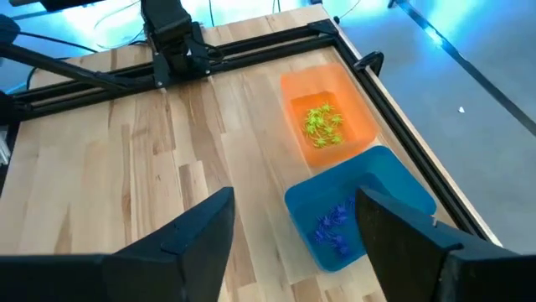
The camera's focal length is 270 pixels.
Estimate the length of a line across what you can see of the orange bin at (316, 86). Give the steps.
Physical size ≈ 14.0 cm
Opposite edges: (292, 127), (361, 95)
Size in pixels = √((361 - 292)² + (127 - 95)²) = 76 px
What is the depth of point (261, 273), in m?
0.396
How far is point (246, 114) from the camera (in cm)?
56.2
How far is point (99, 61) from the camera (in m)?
0.673
